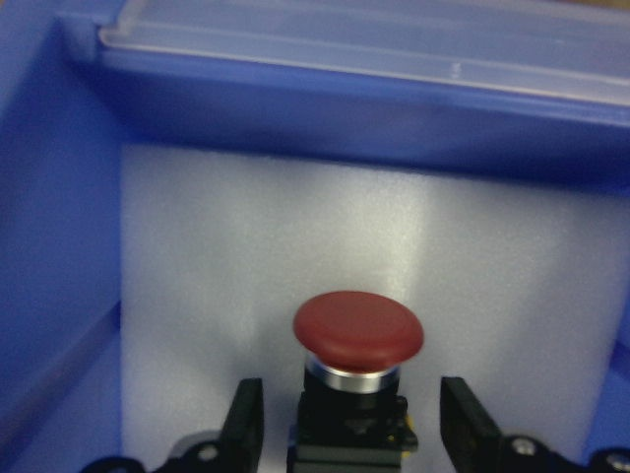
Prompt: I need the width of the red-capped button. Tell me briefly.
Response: Edge to edge, the red-capped button spans 3.9 cm.

